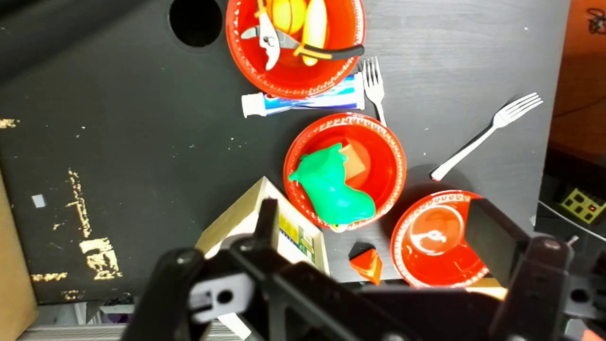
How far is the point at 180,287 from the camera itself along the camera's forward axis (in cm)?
9.4

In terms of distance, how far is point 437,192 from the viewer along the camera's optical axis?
0.563m

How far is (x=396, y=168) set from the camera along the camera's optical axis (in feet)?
1.641

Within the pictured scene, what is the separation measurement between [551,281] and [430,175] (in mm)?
483

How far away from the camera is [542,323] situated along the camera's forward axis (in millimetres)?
74

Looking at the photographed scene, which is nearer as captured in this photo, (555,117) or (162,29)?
(162,29)

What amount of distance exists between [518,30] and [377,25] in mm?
203

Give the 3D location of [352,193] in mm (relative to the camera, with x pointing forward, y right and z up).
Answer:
(467, 64, -30)

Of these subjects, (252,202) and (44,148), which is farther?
(44,148)

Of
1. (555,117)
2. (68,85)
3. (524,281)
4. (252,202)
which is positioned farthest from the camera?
(555,117)

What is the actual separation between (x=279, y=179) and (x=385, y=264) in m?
0.239

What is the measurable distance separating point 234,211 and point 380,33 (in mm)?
325

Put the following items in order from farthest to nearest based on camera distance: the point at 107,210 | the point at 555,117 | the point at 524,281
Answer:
the point at 555,117
the point at 107,210
the point at 524,281

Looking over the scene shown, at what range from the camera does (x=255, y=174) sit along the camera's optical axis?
1.756 ft

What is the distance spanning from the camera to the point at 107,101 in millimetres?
499

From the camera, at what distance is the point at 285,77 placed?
465mm

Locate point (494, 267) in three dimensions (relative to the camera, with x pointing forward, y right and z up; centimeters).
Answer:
(13.5, 7.4, -3.7)

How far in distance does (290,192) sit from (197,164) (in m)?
0.152

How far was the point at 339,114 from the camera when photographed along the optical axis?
47.2cm

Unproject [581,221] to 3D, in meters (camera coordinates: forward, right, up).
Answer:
(1.258, 0.997, -0.181)

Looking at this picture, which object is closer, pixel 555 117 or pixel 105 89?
pixel 105 89

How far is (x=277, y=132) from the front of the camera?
51.8 cm

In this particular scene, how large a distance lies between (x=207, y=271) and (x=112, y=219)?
522mm
